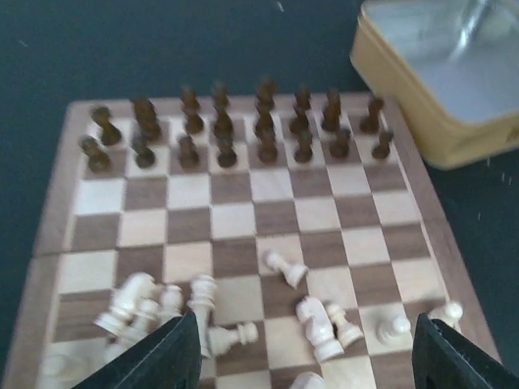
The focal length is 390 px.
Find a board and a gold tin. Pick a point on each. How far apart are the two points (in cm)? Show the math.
Board: pixel (359, 218), depth ≈ 28.6 cm
Gold tin: pixel (486, 83), depth ≈ 43.2 cm
Offset across the image ≈ 22.1 cm
Depth offset = 43.2 - 28.6 = 14.6 cm
Straight-line distance = √(offset across the image² + depth offset²) = √(22.1² + 14.6²) = 26.5 cm
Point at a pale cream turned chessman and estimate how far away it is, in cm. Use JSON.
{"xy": [294, 272], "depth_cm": 24.3}
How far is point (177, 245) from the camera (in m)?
0.26
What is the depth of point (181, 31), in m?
0.42
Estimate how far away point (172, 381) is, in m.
0.08
